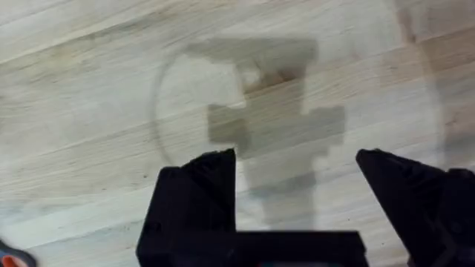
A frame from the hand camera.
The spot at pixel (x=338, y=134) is 0.0 inches above the tabletop.
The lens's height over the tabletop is 15.1 inches.
